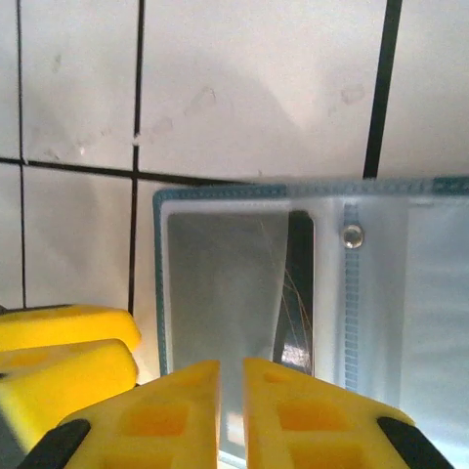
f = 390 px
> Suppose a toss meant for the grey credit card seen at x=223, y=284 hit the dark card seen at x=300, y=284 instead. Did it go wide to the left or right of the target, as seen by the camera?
Right.
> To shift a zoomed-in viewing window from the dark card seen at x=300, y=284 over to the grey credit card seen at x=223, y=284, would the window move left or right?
Left.
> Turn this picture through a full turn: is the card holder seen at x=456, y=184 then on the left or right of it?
Right.
